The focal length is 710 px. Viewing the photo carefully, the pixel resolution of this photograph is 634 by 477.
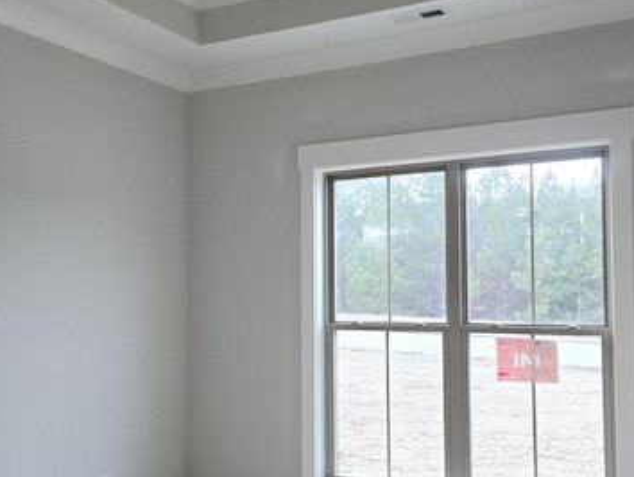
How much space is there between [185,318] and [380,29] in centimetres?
207

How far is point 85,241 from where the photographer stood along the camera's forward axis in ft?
12.4

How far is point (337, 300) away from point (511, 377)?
111 cm

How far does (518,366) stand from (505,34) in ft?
5.51

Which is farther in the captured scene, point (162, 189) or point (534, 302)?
point (162, 189)

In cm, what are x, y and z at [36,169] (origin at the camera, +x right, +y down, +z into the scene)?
(-138, -33, 356)

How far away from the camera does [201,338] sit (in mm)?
4404

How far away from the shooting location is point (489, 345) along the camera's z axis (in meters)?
3.68

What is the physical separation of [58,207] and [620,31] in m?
2.87

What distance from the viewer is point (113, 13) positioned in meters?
3.60

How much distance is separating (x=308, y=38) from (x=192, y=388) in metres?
2.19

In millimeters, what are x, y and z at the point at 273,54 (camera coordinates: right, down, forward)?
(-249, -1052, 4164)

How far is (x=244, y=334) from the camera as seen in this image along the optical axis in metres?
4.27

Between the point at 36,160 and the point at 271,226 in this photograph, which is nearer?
the point at 36,160

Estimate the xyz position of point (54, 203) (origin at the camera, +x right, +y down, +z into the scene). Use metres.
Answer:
(-1.32, -0.17, 3.63)

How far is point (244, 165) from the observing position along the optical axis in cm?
436

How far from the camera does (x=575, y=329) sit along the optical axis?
3.46 meters

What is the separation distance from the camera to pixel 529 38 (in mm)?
3570

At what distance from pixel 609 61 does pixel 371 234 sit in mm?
1524

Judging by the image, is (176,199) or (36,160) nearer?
(36,160)

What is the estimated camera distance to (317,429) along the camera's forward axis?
4024 millimetres
